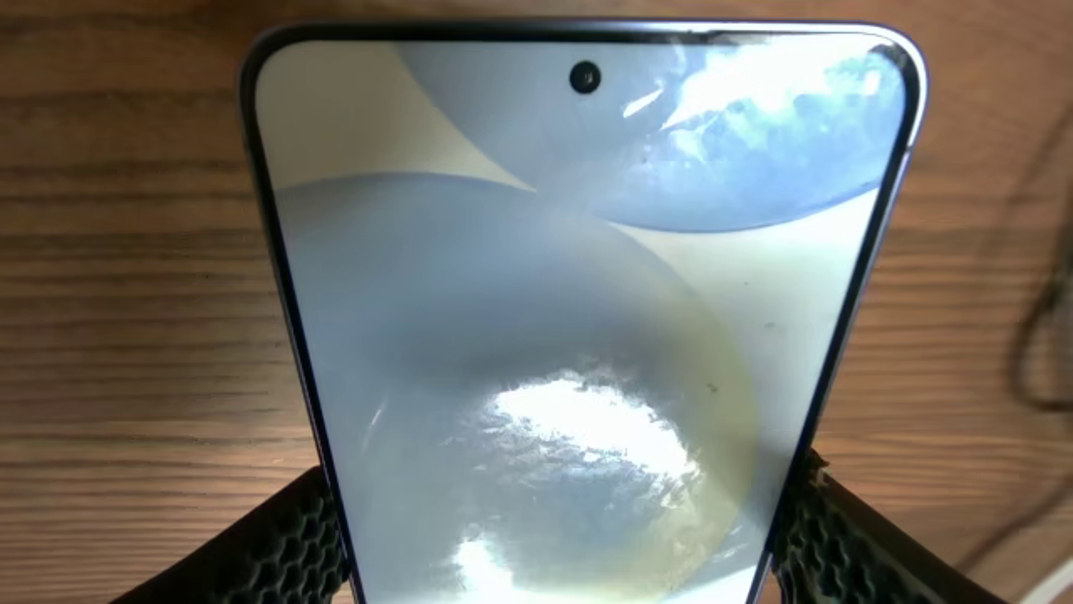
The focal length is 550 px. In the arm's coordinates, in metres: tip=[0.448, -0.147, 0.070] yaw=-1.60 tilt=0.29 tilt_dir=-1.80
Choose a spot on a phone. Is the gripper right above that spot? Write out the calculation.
Phone: at (575, 200)
Spot straight below the gripper: (532, 496)
Error right in the picture: about 0.003 m
Error up in the picture: about 0.055 m
Picture right, in the arm's axes = (cos(yaw), sin(yaw)) = (cos(-1.60), sin(-1.60)) = (-0.029, -1.000)
Picture up, in the arm's axes = (-sin(yaw), cos(yaw)) = (1.000, -0.029)
Move = error right * picture right + error up * picture up = 0.003 * (-0.029, -1.000) + 0.055 * (1.000, -0.029) = (0.055, -0.005) m
Target = tip + move = (0.448, -0.147) + (0.055, -0.005) = (0.503, -0.152) m
Distance to move = sqrt(0.055^2 + (-0.005)^2) = 0.055 m
Lined up (within 0.02 m)? 0.055 >= 0.02, so no
